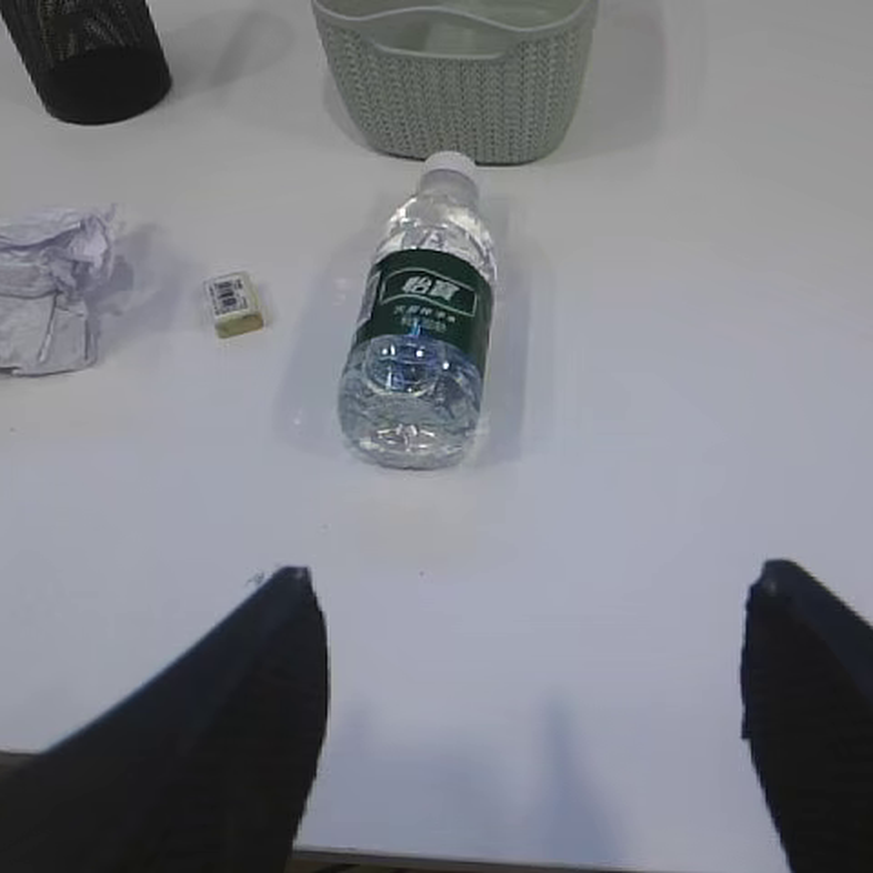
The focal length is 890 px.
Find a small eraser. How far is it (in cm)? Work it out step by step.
Pixel: (233, 306)
Edge pixels: (212, 310), (258, 298)
Size in pixels = sqrt((258 - 212)^2 + (310 - 298)^2) = 48 px
Physical size: about 2.2 cm
Distance = focal length * physical size / size in pixels = 890 * 2.2 / 48 = 40.8 cm
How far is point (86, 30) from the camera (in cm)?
51.6
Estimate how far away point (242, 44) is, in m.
0.61
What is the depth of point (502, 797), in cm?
31.2
